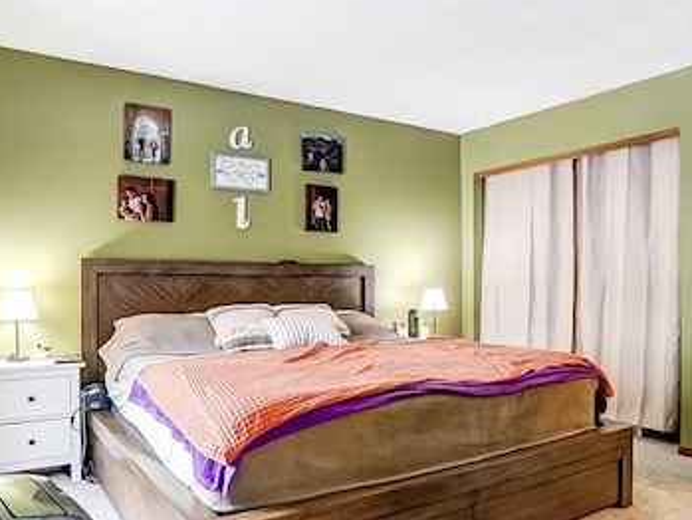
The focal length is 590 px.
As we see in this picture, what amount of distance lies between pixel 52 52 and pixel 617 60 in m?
3.41

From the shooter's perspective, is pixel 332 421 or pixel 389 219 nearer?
pixel 332 421

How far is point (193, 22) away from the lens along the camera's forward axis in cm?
313

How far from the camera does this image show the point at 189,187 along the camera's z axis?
406 centimetres

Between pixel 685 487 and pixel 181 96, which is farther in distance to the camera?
pixel 181 96

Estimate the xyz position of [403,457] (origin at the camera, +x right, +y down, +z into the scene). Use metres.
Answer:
(0.21, 0.72, 2.12)

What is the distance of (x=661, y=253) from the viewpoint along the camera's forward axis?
4.06 m

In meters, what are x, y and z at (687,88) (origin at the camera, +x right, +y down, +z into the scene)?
(2.17, -1.08, 3.70)

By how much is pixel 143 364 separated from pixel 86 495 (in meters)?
0.73

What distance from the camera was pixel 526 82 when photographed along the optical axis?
4.02 metres

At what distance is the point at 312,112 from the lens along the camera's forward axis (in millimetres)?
4596

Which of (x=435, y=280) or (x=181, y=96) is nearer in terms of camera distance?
(x=181, y=96)

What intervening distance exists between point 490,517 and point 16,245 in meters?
2.98

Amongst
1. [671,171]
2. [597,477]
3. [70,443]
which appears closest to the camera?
[597,477]

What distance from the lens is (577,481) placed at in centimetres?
256

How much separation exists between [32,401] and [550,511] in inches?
103

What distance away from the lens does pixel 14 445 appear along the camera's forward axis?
3031 millimetres

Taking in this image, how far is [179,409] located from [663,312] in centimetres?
336

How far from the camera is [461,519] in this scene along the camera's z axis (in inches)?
85.8

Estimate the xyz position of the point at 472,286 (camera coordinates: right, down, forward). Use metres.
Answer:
(1.17, 0.25, 5.31)

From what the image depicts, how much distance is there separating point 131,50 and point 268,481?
2759mm

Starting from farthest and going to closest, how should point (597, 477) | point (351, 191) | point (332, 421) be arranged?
point (351, 191), point (597, 477), point (332, 421)

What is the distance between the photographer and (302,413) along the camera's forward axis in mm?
1891
